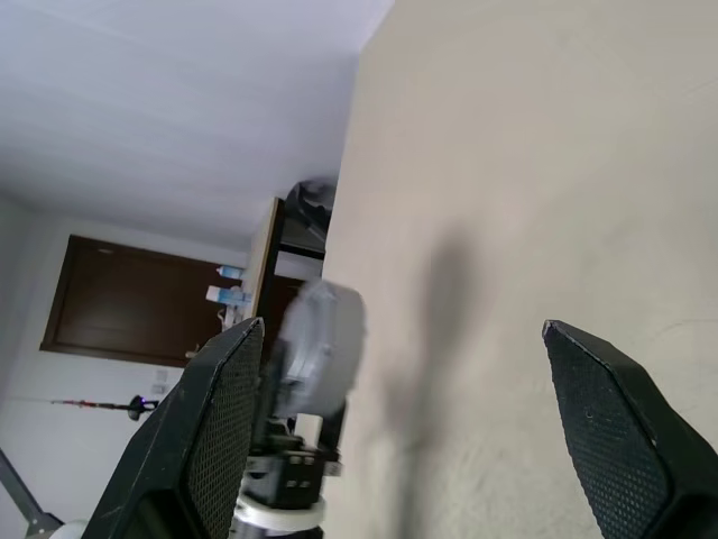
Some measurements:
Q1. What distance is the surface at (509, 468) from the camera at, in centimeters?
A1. About 21.4 cm

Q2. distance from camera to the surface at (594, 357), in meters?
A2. About 0.081 m

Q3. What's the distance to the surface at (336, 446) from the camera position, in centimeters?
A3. About 27.2 cm

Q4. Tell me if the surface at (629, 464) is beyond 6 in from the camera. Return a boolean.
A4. False

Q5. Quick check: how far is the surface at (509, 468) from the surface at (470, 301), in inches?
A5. About 3.8 in

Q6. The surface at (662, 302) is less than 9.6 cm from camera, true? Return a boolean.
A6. False

